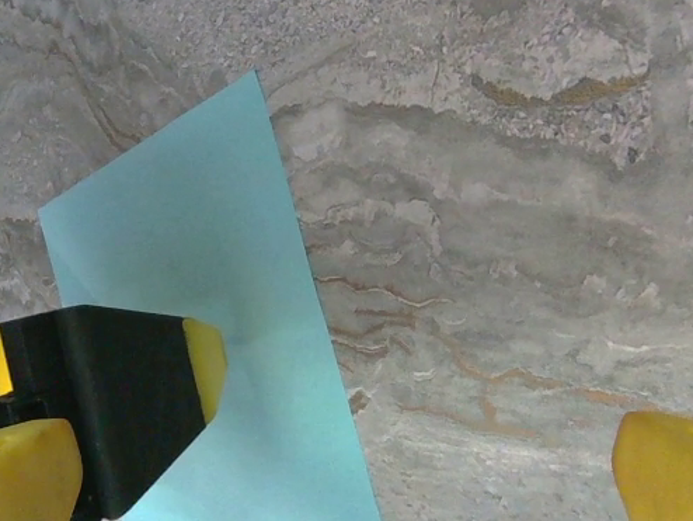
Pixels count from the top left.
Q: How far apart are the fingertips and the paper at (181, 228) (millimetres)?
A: around 155mm
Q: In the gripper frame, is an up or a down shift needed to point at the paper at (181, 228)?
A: down
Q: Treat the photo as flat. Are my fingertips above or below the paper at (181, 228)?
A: below
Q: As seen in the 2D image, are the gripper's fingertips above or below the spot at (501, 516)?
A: above
